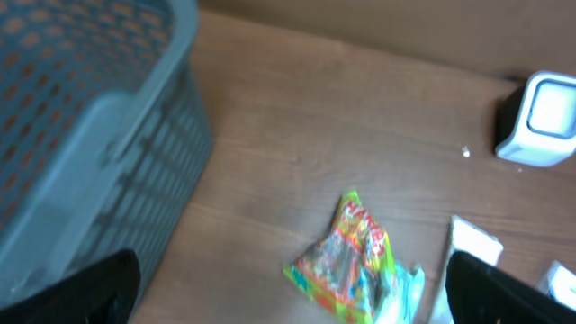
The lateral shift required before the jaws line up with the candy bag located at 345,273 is 7.8 cm right.
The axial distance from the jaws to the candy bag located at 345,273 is 22.8 cm.
